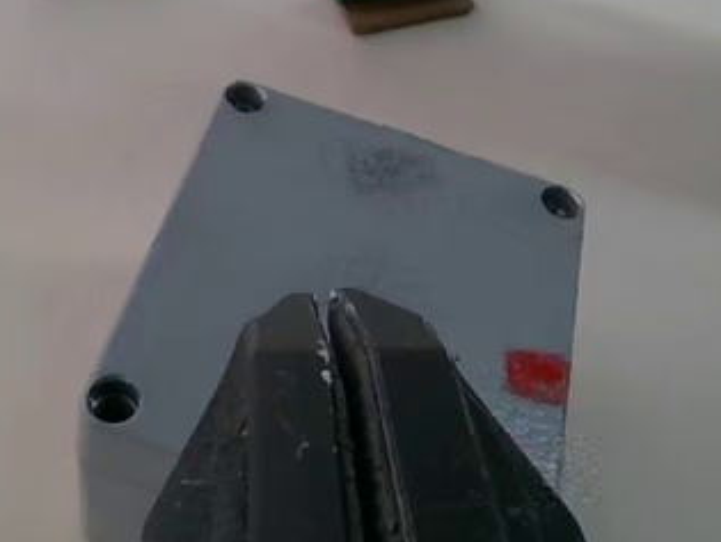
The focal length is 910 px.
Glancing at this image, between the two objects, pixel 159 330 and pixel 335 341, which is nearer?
pixel 335 341

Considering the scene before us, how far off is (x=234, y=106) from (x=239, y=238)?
0.123 feet

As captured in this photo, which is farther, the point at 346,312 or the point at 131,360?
the point at 131,360

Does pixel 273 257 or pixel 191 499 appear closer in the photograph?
pixel 191 499

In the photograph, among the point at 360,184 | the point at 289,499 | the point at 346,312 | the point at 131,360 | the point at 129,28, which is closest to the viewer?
the point at 289,499

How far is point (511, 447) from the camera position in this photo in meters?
0.07

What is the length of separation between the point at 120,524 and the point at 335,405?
0.09 metres

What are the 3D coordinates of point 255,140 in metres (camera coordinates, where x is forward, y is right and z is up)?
(0.162, -0.019, 0.023)

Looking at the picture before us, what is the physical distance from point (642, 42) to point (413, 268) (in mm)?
184

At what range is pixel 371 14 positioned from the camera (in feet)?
0.87

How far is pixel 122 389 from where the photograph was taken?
131 millimetres

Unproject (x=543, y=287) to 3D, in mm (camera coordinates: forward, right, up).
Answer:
(158, 30, -3)

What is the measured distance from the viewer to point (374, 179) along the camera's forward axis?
0.16m

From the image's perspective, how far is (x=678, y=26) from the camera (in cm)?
30.7

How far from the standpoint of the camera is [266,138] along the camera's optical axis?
0.16 metres

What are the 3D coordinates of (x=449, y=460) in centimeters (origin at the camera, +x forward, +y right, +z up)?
(6.9, 0.6, -1.4)

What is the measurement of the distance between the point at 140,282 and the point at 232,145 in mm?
34

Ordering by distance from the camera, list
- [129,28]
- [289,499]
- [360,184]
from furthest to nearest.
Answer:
[129,28] → [360,184] → [289,499]

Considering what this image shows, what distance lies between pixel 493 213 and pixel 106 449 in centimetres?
7.8

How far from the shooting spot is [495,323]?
0.487 ft

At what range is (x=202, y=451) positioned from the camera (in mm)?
69

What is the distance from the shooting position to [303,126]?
166 millimetres

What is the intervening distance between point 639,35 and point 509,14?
0.142 ft
